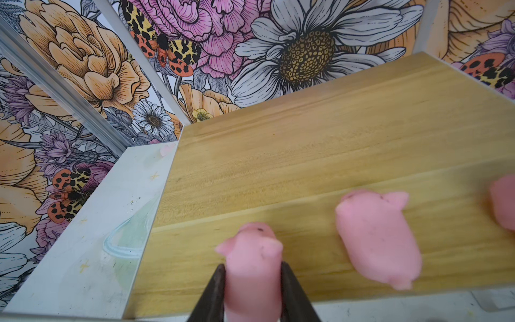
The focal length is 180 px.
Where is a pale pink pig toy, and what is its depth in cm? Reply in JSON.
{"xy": [252, 251], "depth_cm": 8.6}
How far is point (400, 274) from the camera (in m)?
0.075
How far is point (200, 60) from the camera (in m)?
0.384
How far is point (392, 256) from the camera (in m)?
0.078
